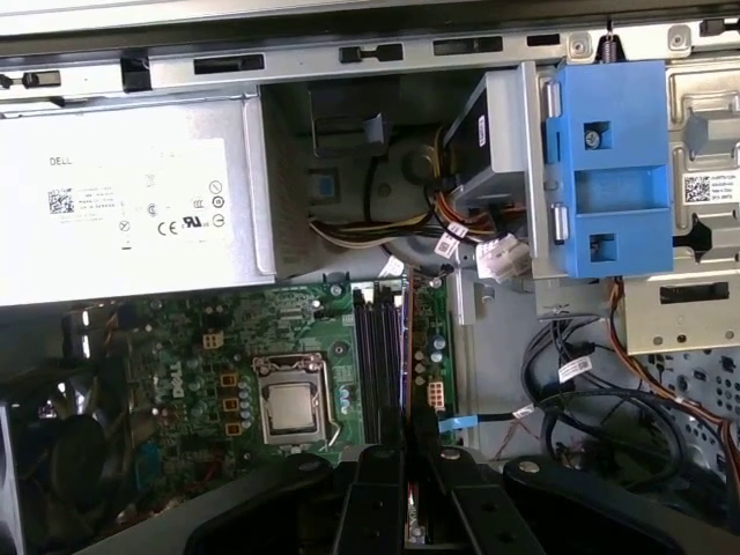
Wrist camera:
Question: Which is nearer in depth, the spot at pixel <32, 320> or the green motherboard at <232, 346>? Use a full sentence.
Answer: Of the spot at pixel <32, 320> and the green motherboard at <232, 346>, the lower depth value goes to the spot at pixel <32, 320>.

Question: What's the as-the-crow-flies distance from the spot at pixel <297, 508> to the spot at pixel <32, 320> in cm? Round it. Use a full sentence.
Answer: The spot at pixel <32, 320> lies at a distance from the spot at pixel <297, 508> of about 22 cm.

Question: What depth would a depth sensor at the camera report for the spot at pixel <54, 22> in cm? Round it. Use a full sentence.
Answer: The spot at pixel <54, 22> sits 17 cm from the camera.

